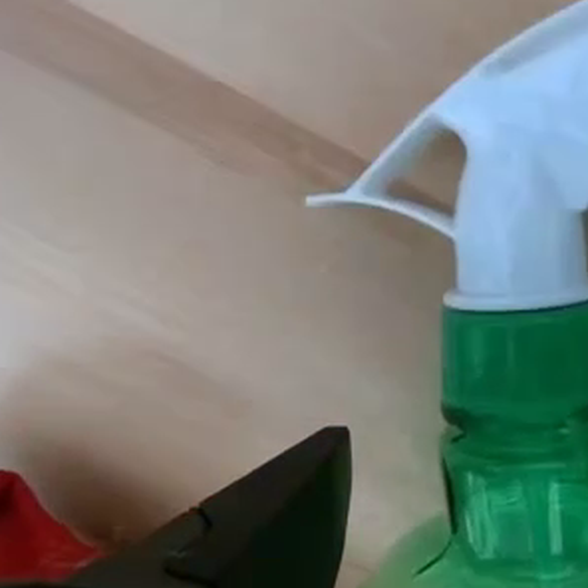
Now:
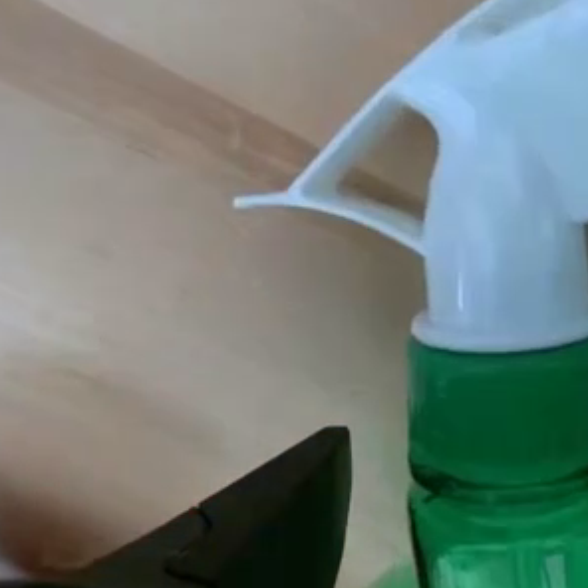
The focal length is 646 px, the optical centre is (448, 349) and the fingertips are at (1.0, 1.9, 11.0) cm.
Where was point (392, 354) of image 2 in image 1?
[429, 325]
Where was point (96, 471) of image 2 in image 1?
[164, 444]
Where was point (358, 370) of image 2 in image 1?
[402, 348]
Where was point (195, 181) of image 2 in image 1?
[271, 191]
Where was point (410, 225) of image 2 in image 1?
[444, 218]
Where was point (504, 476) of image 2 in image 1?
[516, 410]
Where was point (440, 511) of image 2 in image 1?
[465, 446]
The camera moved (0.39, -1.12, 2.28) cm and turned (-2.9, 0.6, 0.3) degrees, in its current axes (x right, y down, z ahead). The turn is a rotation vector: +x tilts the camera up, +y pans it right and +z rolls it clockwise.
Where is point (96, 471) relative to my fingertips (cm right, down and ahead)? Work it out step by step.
Same point in image 1: (164, 444)
Lens distortion: small
Corrected for the turn = (164, 444) rotated by (2.9, -0.6, -0.3) degrees = (158, 413)
Shift in x = 158 - 96 = 62 px
Pixels from centre = 158 - 448 = -290 px
Depth = (focal length * move right - pixels from centre * move ahead) / shift = (646 * 0.39 - (-290) * 2.28) / 62 = (251.94 - (-661.2)) / 62 = 913.14 / 62 = 14.7 cm
Right of the camera = (x - centre x) * depth / focal length = (96 - 448) * 14.7 / 646 = -8.0 cm
Down from the camera = (y - centre y) * depth / focal length = (471 - 349) * 14.7 / 646 = 2.8 cm
Offset = (right, down, depth) - fingertips = (-8.0, 2.8, 14.7) - (1.0, 1.9, 11.0) = (-9.0, 0.9, 3.7) cm
Between the fingers? no
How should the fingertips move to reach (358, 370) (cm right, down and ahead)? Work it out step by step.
Same point in image 1: (402, 348)
Lens distortion: small
Corrected for the turn = (402, 348) rotated by (2.9, -0.6, -0.3) degrees = (395, 316)
Shift in y = 316 - 370 = -54 px
Pixels from centre = 316 - 349 = -33 px
Depth = (focal length * move down - pixels from centre * move ahead) / shift = (646 * (-1.12) - (-33) * 2.28) / (-54) = (-723.52 - (-75.24)) / (-54) = -648.28 / (-54) = 12.0 cm
Right of the camera = (x - centre x) * depth / focal length = (358 - 448) * 12.0 / 646 = -1.7 cm
Down from the camera = (y - centre y) * depth / focal length = (370 - 349) * 12.0 / 646 = 0.4 cm
Offset = (right, down, depth) - fingertips = (-1.7, 0.4, 12.0) - (1.0, 1.9, 11.0) = (-2.7, -1.5, 1.0) cm
Between the fingers? maybe
